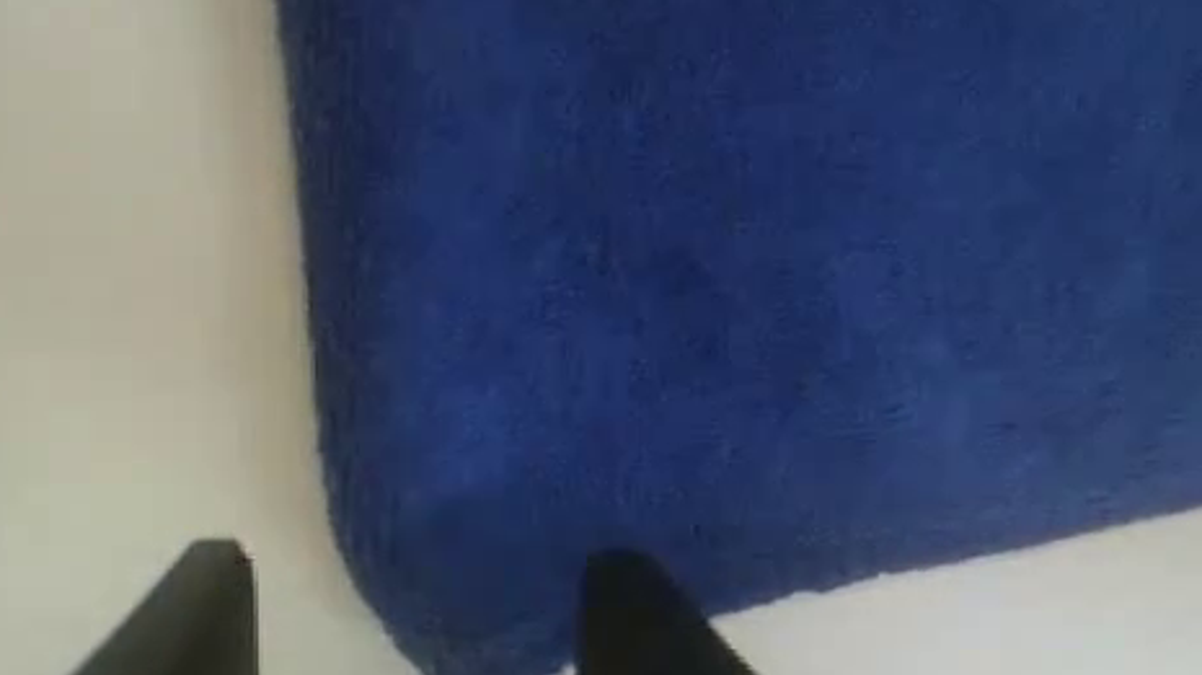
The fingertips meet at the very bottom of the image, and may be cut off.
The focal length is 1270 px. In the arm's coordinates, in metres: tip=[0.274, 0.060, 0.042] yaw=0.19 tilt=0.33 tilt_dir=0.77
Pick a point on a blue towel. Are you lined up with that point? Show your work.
Blue towel: pixel (774, 94)
Going straight down, the gripper lands at: (331, 522)
Offset right in the picture ≈ 0.055 m
Offset up in the picture ≈ 0.052 m
Picture right, in the arm's axes = (cos(yaw), sin(yaw)) = (cos(0.19), sin(0.19)) = (0.982, 0.189)
Picture up, in the arm's axes = (-sin(yaw), cos(yaw)) = (-0.189, 0.982)
Move = offset right · picture right + offset up · picture up = 0.055 · (0.982, 0.189) + 0.052 · (-0.189, 0.982) = (0.044, 0.061) m
New position = tip + move = (0.274, 0.060) + (0.044, 0.061) = (0.318, 0.121) m
Length of the move = √(0.044² + 0.061²) = 0.075 m
Lined up (within 0.02 m)? 0.075 ≥ 0.02, so no
